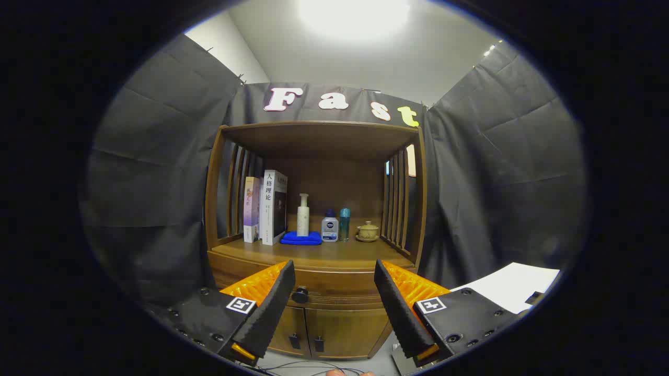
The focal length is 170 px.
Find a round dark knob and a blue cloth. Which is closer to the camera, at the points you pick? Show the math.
Round dark knob: pixel (300, 295), depth ~ 29.7 cm
Blue cloth: pixel (291, 239), depth ~ 52.8 cm
Compare the depths: 29.7 < 52.8
Closer to the camera: round dark knob
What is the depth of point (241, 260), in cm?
33.8
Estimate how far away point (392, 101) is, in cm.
127.6
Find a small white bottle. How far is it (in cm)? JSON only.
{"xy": [331, 223], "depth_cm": 59.1}
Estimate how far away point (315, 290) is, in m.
0.334
